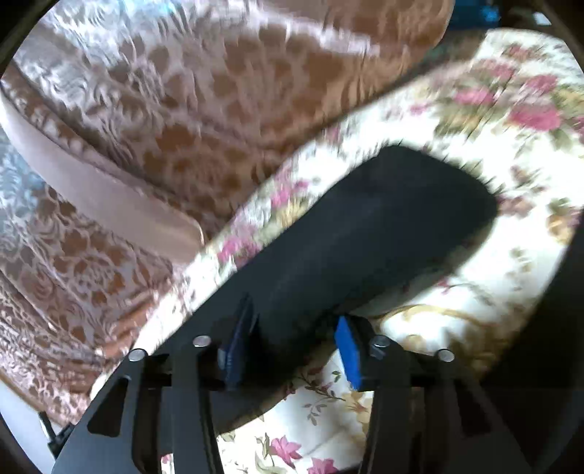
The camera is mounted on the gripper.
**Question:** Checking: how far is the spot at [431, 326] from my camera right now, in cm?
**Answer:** 8.9 centimetres

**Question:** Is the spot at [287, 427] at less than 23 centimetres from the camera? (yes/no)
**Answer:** yes

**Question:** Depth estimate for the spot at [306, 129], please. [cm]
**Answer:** 34.7 centimetres

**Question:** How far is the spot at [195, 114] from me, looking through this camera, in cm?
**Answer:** 29.5 centimetres

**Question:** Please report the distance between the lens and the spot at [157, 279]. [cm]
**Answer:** 43.5 centimetres

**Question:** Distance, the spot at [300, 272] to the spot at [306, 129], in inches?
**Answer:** 12.0 inches

